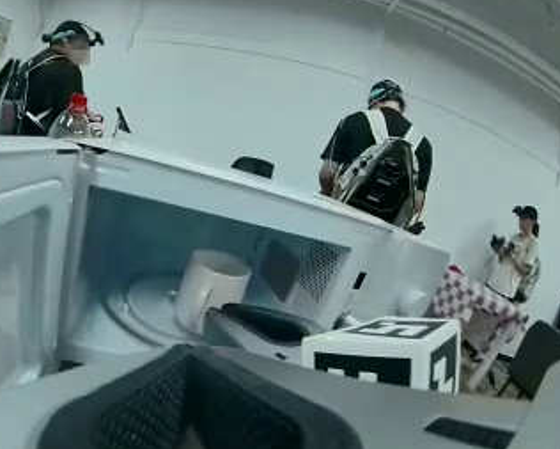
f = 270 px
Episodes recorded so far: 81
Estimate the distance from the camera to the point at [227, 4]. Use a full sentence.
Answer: The point at [227, 4] has a depth from the camera of 228.4 cm.
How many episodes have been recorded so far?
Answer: 81 episodes have been recorded so far.
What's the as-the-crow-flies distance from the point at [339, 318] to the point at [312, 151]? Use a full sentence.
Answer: Going straight from the point at [339, 318] to the point at [312, 151] covers 238.4 cm.
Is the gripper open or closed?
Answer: The gripper looks open.
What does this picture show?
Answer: A close wide-angle view of an open white microwave with a light-coloured cup inside, with a black-and-white marker cube in front and three people wearing headgear in the room behind.
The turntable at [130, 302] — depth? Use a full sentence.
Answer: The turntable at [130, 302] lies at roughly 31.4 cm from the camera.
